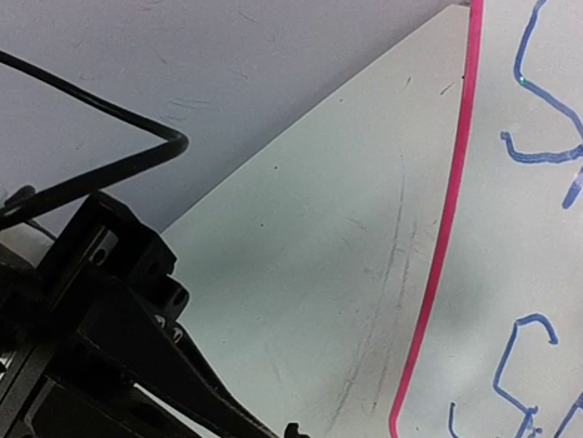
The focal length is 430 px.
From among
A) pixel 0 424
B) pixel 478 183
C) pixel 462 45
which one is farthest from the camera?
pixel 462 45

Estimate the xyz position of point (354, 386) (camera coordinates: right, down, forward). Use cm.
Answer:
(5.1, 13.1, 32.1)

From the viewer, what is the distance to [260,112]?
59.7 cm

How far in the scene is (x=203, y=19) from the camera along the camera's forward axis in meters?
0.497

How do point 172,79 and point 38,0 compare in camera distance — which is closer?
point 38,0

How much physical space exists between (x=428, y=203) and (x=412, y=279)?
0.280 ft

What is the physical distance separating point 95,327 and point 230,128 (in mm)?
496

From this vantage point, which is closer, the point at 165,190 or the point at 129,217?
the point at 129,217

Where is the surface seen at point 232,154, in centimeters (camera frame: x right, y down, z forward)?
(-8.5, -9.3, 61.0)

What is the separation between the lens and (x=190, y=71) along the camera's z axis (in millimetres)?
525

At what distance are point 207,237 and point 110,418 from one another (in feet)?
1.406

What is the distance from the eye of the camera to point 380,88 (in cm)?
56.1

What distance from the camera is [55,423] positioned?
0.109m

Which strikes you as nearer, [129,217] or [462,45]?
[129,217]

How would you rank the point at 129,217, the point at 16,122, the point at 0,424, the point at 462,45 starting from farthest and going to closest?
the point at 462,45
the point at 16,122
the point at 129,217
the point at 0,424

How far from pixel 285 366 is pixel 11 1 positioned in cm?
49.9

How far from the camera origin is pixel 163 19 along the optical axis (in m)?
0.476

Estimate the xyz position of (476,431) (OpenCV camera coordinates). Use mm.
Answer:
(97, 108, 190)

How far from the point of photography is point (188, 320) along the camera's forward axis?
1.501 ft

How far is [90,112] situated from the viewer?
49.3cm

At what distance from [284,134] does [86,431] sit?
0.521 meters

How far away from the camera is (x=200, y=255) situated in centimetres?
51.9

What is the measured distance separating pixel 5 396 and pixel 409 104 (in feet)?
1.668
